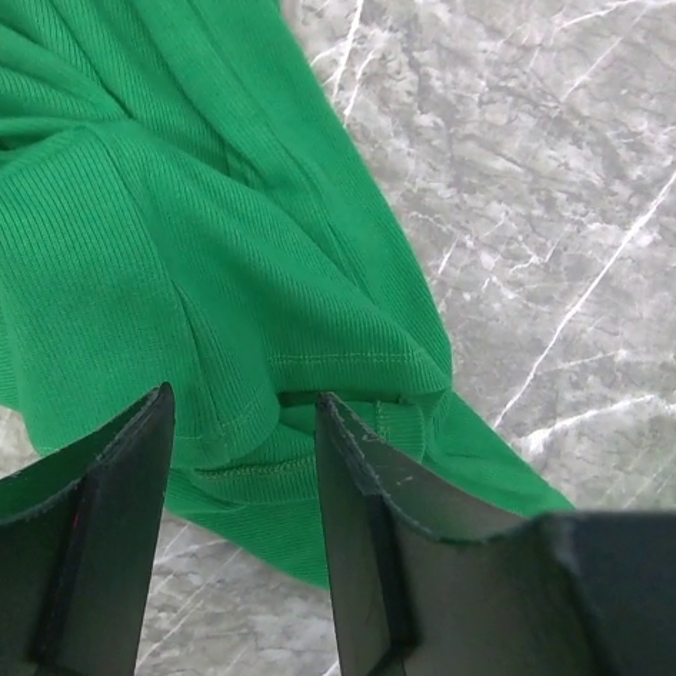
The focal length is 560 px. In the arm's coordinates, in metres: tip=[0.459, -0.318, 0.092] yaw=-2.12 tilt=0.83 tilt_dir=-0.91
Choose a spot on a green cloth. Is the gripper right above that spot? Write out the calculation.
Green cloth: at (90, 196)
Spot straight below the gripper: (221, 388)
Gap right in the image: about -0.036 m
Gap up in the image: about 0.054 m
Image right, in the arm's axes = (cos(yaw), sin(yaw)) = (cos(-2.12), sin(-2.12)) = (-0.522, -0.853)
Image up, in the arm's axes = (-sin(yaw), cos(yaw)) = (0.853, -0.522)
Move = gap right * image right + gap up * image up = -0.036 * (-0.522, -0.853) + 0.054 * (0.853, -0.522) = (0.065, 0.003) m
Goal = tip + move = (0.459, -0.318) + (0.065, 0.003) = (0.524, -0.315) m
Distance to move = sqrt(0.065^2 + 0.003^2) = 0.065 m
Lined up (within 0.02 m)? 0.065 >= 0.02, so no
